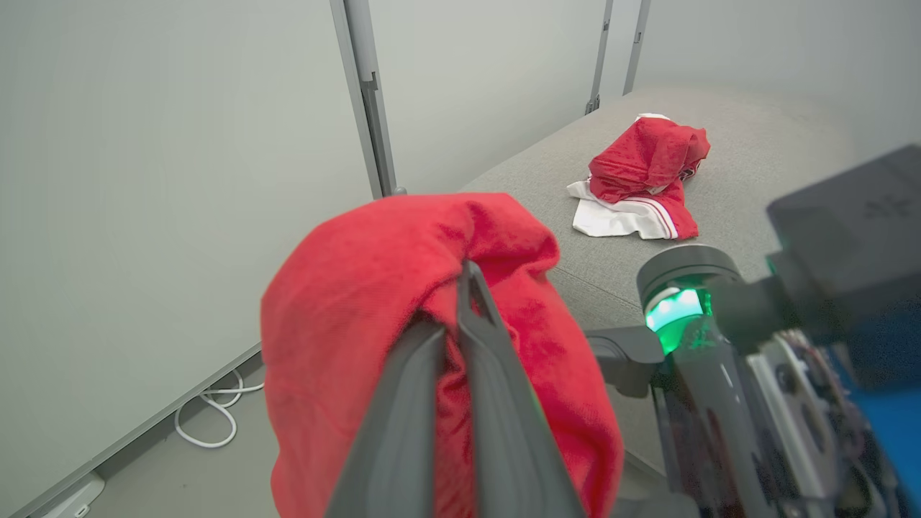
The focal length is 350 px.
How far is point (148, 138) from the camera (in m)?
0.451
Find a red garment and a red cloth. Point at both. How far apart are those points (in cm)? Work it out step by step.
Red garment: pixel (660, 150), depth ~ 42.7 cm
Red cloth: pixel (372, 268), depth ~ 8.2 cm
Offset across the image ~ 29.4 cm
Depth offset = 42.7 - 8.2 = 34.5 cm
Straight-line distance = sqrt(offset across the image**2 + depth offset**2) = sqrt(29.4**2 + 34.5**2) = 45.3 cm
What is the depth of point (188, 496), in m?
0.546
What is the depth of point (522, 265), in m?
0.102
